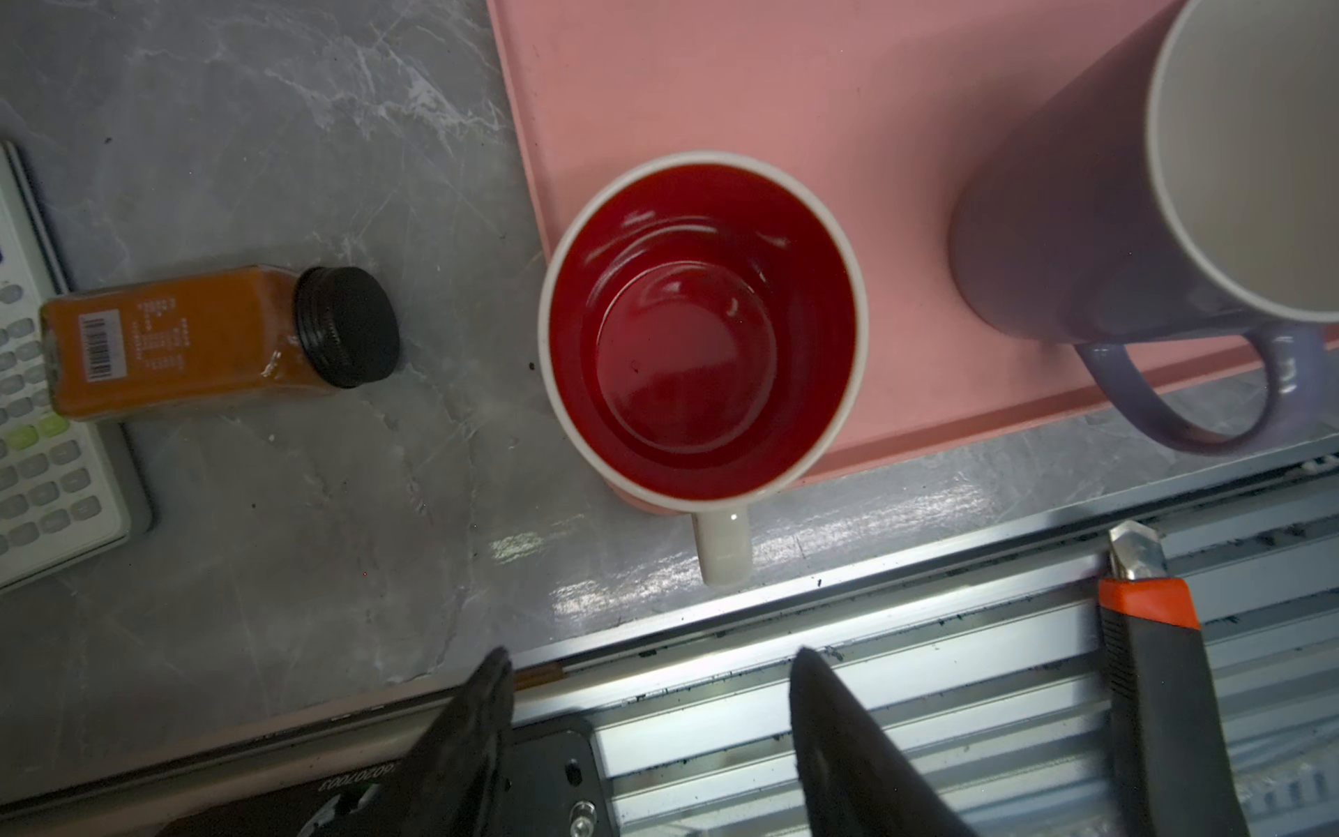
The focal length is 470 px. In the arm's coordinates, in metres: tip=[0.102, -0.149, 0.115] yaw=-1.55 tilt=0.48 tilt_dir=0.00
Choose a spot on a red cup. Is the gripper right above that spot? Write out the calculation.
Red cup: at (704, 315)
Spot straight below the gripper: (645, 538)
Gap right in the picture: about 0.024 m
Gap up in the picture: about 0.088 m
Picture right, in the arm's axes = (cos(yaw), sin(yaw)) = (cos(-1.55), sin(-1.55)) = (0.021, -1.000)
Picture up, in the arm's axes = (-sin(yaw), cos(yaw)) = (1.000, 0.021)
Move = gap right * picture right + gap up * picture up = 0.024 * (0.021, -1.000) + 0.088 * (1.000, 0.021) = (0.089, -0.022) m
Goal = tip + move = (0.102, -0.149) + (0.089, -0.022) = (0.191, -0.171) m
Length of the move = sqrt(0.089^2 + (-0.022)^2) = 0.092 m
Lined up (within 0.02 m)? 0.092 >= 0.02, so no
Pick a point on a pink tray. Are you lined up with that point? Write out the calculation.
Pink tray: at (876, 94)
Spot straight below the gripper: (645, 538)
Gap right in the picture: about 0.098 m
Gap up in the picture: about 0.175 m
Picture right, in the arm's axes = (cos(yaw), sin(yaw)) = (cos(-1.55), sin(-1.55)) = (0.021, -1.000)
Picture up, in the arm's axes = (-sin(yaw), cos(yaw)) = (1.000, 0.021)
Move = gap right * picture right + gap up * picture up = 0.098 * (0.021, -1.000) + 0.175 * (1.000, 0.021) = (0.177, -0.094) m
Goal = tip + move = (0.102, -0.149) + (0.177, -0.094) = (0.279, -0.243) m
Length of the move = sqrt(0.177^2 + (-0.094)^2) = 0.200 m
Lined up (within 0.02 m)? 0.200 >= 0.02, so no
